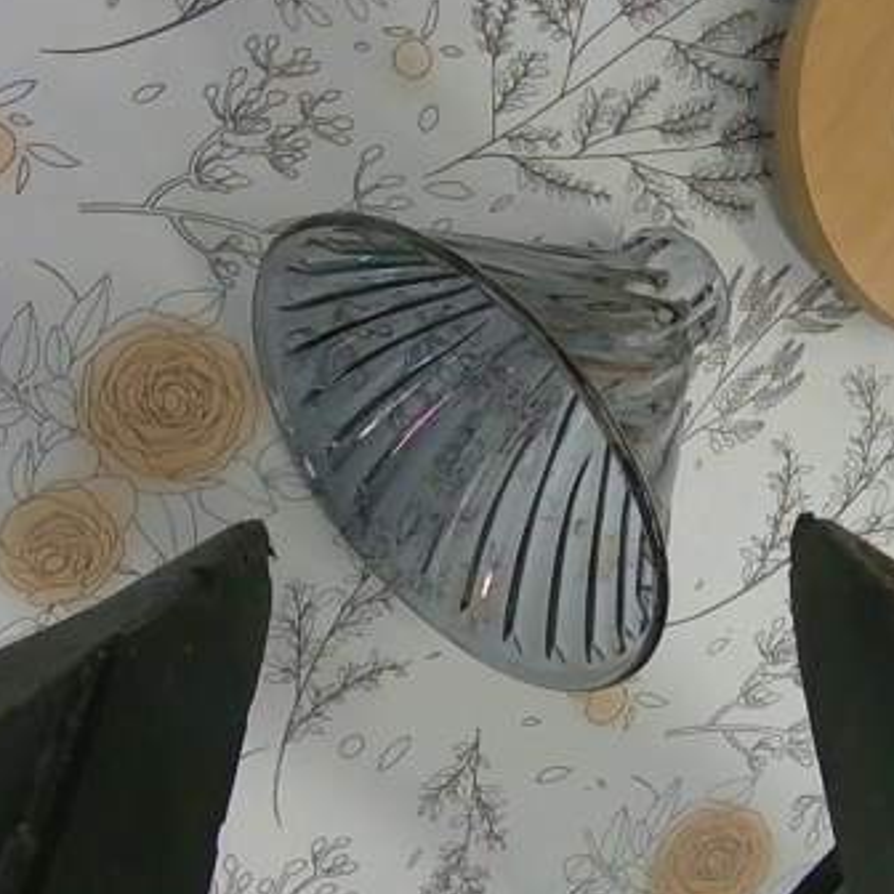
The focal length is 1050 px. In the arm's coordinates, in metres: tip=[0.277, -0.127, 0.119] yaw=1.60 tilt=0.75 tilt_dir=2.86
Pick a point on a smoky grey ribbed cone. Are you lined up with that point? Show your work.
Smoky grey ribbed cone: pixel (469, 432)
Going straight down, the gripper lands at: (409, 424)
Error right in the picture ≈ 0.015 m
Error up in the picture ≈ -0.003 m
Picture right, in the arm's axes = (cos(yaw), sin(yaw)) = (cos(1.60), sin(1.60)) = (-0.029, 1.000)
Picture up, in the arm's axes = (-sin(yaw), cos(yaw)) = (-1.000, -0.029)
Move = error right × picture right + error up × picture up = 0.015 × (-0.029, 1.000) + (-0.003) × (-1.000, -0.029) = (0.003, 0.015) m
Target = tip + move = (0.277, -0.127) + (0.003, 0.015) = (0.280, -0.112) m
Distance to move = √(0.003² + 0.015²) = 0.015 m
Lined up (within 0.02 m)? 0.015 < 0.02, so yes
